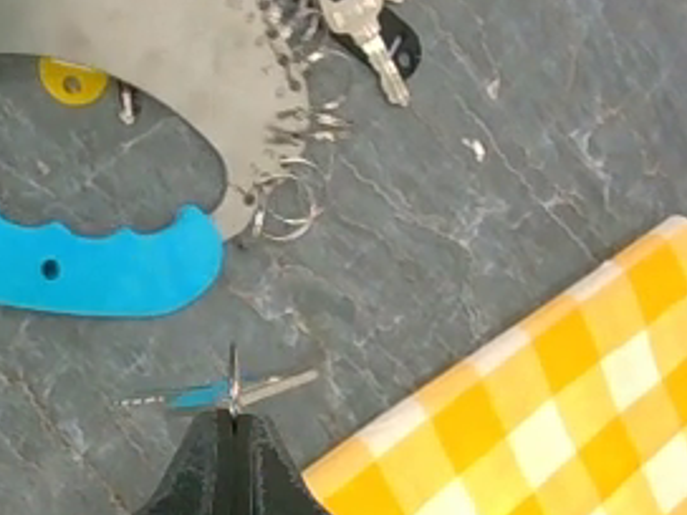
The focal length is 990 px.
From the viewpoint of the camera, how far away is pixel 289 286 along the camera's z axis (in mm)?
336

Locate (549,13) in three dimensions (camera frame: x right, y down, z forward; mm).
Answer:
(81, -96, 405)

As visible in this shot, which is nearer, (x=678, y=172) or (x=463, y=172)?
(x=463, y=172)

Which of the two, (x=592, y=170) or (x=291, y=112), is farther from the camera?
(x=592, y=170)

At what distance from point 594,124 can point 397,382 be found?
140mm

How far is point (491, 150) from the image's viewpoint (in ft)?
1.262

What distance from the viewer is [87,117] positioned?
1.000 feet

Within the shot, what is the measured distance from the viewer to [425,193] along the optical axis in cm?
36.8

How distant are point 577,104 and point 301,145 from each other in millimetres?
129

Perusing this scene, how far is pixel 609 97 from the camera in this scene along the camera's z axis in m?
0.418

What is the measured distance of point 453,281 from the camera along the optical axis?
14.59 inches

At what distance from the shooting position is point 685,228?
0.412m

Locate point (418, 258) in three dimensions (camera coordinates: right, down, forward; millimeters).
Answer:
(26, 1, 364)

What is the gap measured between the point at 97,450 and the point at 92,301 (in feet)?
0.151

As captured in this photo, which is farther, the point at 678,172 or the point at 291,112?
the point at 678,172

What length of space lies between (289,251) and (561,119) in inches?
5.32

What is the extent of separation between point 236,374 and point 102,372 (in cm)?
4.6

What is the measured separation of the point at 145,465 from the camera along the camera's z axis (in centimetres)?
30.4

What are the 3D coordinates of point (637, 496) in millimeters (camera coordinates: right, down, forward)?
(116, 95, 401)

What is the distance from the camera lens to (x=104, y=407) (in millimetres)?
300

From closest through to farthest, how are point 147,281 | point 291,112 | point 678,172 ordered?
point 147,281, point 291,112, point 678,172

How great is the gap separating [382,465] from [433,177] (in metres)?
0.107

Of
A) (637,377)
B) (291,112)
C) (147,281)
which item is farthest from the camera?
(637,377)
